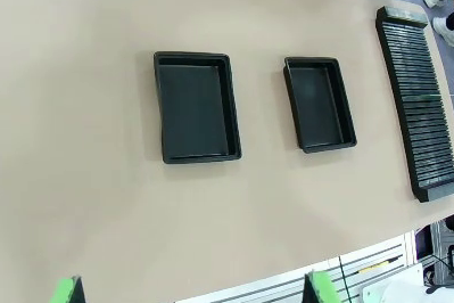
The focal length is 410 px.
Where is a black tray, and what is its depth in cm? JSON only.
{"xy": [199, 133], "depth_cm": 70.2}
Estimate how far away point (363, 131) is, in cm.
84.5
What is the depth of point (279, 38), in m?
0.801
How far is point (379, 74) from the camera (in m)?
0.893
